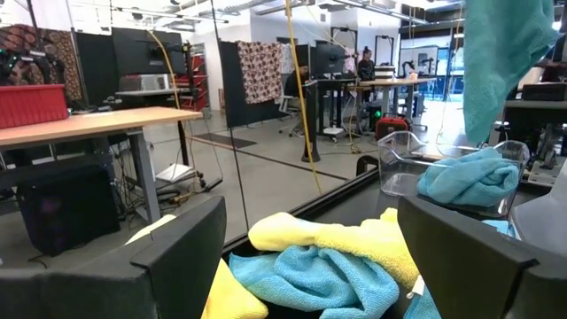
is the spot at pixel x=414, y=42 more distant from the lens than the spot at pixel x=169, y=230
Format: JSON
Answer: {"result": true}
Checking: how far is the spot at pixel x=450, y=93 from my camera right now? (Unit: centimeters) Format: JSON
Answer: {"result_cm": 455}
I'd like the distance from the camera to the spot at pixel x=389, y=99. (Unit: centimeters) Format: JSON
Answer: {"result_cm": 425}
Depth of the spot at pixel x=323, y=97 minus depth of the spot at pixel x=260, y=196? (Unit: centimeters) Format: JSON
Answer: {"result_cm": 105}
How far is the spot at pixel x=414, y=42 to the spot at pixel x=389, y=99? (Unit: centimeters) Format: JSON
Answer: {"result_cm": 150}
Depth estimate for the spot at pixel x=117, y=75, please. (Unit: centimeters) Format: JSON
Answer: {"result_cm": 231}
